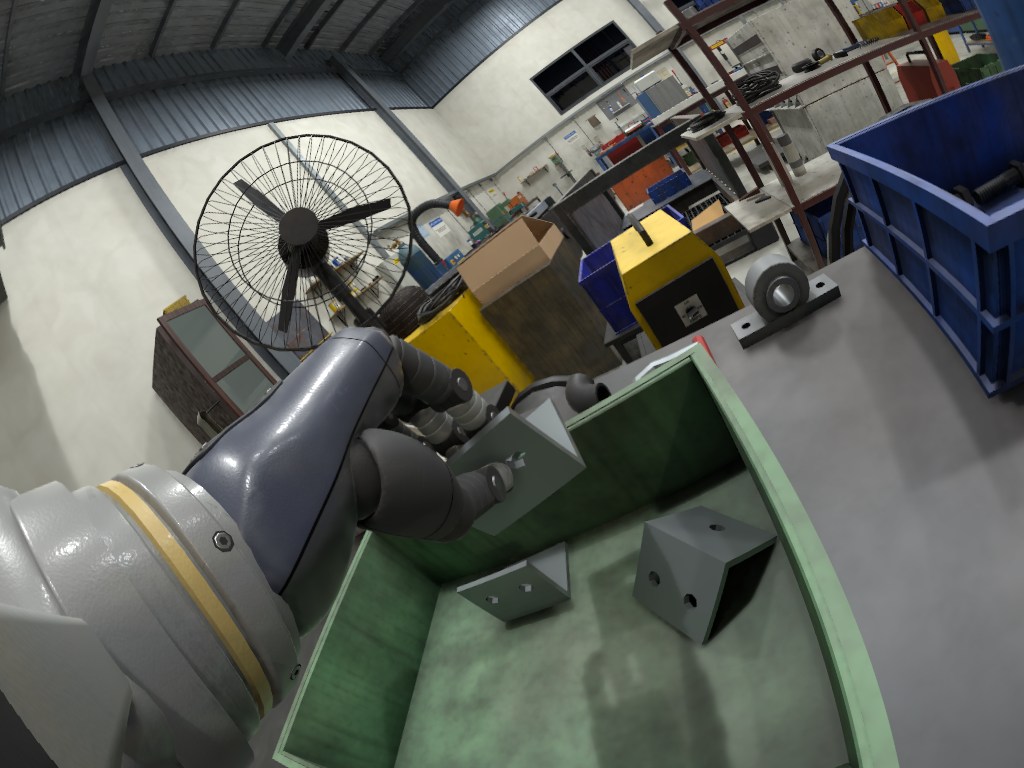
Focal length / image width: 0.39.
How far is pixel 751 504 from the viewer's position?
9.39 inches

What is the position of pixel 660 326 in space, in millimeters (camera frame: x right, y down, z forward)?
(338, -131, 855)

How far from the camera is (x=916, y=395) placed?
18.3cm

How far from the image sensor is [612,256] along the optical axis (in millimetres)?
1626

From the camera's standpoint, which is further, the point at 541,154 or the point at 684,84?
the point at 541,154

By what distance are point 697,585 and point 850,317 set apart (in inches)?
11.70

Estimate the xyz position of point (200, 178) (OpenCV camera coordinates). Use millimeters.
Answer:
(-3909, -2579, 3418)

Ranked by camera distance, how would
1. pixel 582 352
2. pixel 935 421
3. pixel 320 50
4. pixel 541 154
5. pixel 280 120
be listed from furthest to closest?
1. pixel 541 154
2. pixel 320 50
3. pixel 280 120
4. pixel 582 352
5. pixel 935 421

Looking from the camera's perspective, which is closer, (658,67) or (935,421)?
(935,421)

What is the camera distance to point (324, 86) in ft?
19.965

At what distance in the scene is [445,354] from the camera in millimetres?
2175

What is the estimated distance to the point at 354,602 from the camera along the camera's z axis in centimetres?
30.8

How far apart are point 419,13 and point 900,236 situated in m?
12.529

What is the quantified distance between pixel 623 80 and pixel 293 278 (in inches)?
408.90

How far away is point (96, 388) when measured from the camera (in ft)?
6.765

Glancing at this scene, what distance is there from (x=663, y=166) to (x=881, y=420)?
15.685 feet

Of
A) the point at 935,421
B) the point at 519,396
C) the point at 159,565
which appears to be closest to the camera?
the point at 159,565

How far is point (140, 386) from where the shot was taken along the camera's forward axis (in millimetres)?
2430

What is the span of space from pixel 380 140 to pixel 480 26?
503.7cm

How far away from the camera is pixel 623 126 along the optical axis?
8419 millimetres

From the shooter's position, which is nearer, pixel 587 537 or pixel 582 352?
pixel 587 537

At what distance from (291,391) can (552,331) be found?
2037mm

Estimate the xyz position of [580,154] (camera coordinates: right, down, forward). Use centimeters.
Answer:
(181.2, -607.3, 919.5)
